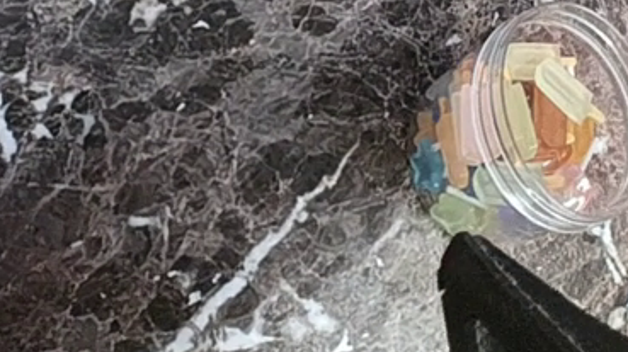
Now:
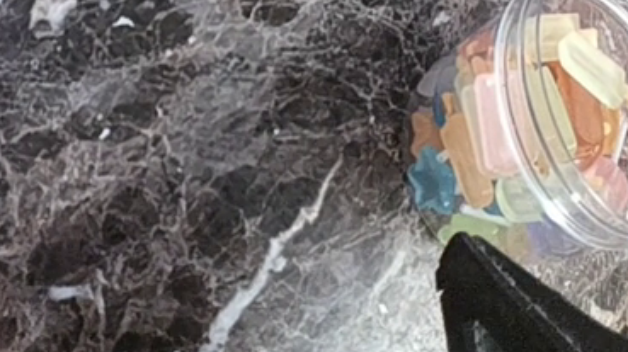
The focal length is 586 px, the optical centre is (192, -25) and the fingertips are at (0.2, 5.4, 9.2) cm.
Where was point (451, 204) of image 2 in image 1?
[440, 186]
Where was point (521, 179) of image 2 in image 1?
[485, 168]
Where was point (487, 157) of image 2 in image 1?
[463, 148]
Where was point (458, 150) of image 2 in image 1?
[446, 142]
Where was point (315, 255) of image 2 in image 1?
[331, 213]
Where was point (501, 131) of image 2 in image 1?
[471, 128]
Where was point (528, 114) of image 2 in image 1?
[495, 118]
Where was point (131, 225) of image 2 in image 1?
[195, 175]
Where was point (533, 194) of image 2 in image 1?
[493, 180]
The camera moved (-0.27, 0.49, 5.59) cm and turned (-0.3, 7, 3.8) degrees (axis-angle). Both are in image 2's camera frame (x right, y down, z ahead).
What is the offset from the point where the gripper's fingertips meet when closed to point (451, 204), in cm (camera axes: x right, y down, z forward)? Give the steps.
Match in image 1: (440, 186)
Lens distortion: noticeable, but triangulation still works here
Corrected for the turn = (440, 186) rotated by (0.3, -7, -3.8) degrees = (372, 160)
Disparity in x = 372 - 451 = -79 px
Pixels from centre = 372 - 192 = 180 px
Depth = (focal length · move right - pixels from centre · move ahead) / disparity = (586 · (-0.27) - 180 · 5.59) / (-79) = (-158.22 - 1006.2) / (-79) = -1164.42 / (-79) = 14.7 cm
Right of the camera ≈ 7.3 cm
Down from the camera ≈ 6.6 cm
From the fingertips = (right, down, depth) - fingertips = (7.3, 6.6, 14.7) - (0.2, 5.4, 9.2) = (7.1, 1.2, 5.5) cm
Between the fingers? no
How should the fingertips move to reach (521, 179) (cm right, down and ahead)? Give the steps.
Match in image 1: (485, 168)
Lens distortion: noticeable, but triangulation still works here
Corrected for the turn = (485, 168) rotated by (0.3, -7, -3.8) degrees = (411, 138)
Disparity in x = 411 - 521 = -110 px
Pixels from centre = 411 - 192 = 219 px
Depth = (focal length · move right - pixels from centre · move ahead) / disparity = (586 · (-0.27) - 219 · 5.59) / (-110) = (-158.22 - 1224.21) / (-110) = -1382.43 / (-110) = 12.6 cm
Right of the camera ≈ 8.4 cm
Down from the camera ≈ 5.1 cm
From the fingertips = (right, down, depth) - fingertips = (8.4, 5.1, 12.6) - (0.2, 5.4, 9.2) = (8.2, -0.3, 3.4) cm
Between the fingers? no
